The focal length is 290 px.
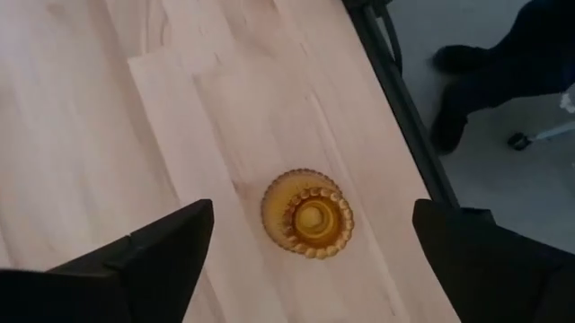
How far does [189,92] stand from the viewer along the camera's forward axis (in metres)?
0.25

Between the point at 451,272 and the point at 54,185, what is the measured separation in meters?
0.29

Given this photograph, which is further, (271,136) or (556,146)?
(556,146)

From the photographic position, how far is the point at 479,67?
102.3 centimetres

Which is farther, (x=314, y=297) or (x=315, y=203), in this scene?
(x=314, y=297)

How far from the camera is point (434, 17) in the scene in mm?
1118

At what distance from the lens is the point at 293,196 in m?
0.16

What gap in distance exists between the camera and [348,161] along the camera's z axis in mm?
251

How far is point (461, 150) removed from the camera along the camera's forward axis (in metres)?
1.06

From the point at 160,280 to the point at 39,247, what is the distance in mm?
238

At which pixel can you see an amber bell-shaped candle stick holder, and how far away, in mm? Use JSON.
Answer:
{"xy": [306, 213], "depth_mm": 160}

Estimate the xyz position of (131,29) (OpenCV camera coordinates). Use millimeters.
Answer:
(-139, -119, 253)

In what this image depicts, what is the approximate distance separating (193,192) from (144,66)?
11.8 centimetres

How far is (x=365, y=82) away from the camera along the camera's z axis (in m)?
0.26

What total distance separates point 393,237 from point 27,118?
325 mm

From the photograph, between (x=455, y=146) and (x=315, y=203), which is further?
(x=455, y=146)

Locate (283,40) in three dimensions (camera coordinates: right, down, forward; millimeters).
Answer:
(-6, -110, 258)

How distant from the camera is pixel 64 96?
24.5 centimetres
